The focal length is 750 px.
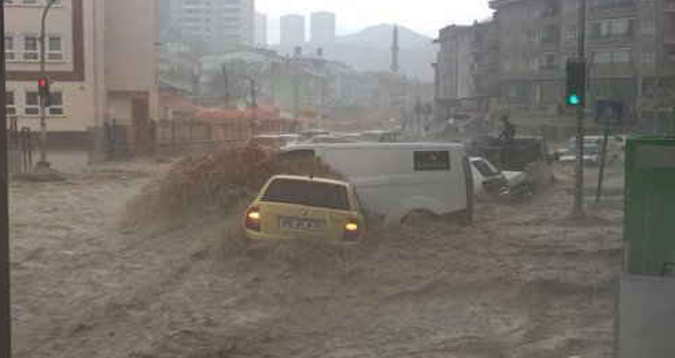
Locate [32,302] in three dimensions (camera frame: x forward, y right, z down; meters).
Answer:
(8.19, -3.36, 1.36)

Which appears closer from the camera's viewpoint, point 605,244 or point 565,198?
point 605,244

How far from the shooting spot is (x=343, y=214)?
9478 millimetres

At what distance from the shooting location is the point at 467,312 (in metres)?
7.96

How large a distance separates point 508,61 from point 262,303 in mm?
54729

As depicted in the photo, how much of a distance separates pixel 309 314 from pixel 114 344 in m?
2.01

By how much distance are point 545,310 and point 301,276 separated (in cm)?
277

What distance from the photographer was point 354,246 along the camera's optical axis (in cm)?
950

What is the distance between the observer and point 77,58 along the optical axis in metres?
41.0

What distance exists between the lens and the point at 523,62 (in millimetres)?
57362

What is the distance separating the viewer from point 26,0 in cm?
3950

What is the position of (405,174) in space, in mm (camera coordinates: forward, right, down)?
(11957, 1067, -65)

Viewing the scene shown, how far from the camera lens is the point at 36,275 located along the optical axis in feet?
32.0

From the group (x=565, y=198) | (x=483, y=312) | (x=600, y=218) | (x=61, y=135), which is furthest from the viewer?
(x=61, y=135)

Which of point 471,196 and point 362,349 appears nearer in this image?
point 362,349

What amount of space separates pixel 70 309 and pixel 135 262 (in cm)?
274

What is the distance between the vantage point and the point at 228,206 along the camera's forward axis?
42.5 ft

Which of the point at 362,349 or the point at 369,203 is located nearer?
the point at 362,349

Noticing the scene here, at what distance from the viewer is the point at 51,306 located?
8.00 metres

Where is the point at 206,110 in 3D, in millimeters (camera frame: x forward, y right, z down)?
(61628, -10777, -5640)

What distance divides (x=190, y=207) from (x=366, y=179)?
349 cm

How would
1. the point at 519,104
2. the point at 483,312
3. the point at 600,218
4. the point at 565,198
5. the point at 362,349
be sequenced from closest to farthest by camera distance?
the point at 362,349
the point at 483,312
the point at 600,218
the point at 565,198
the point at 519,104

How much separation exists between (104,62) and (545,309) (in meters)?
41.0
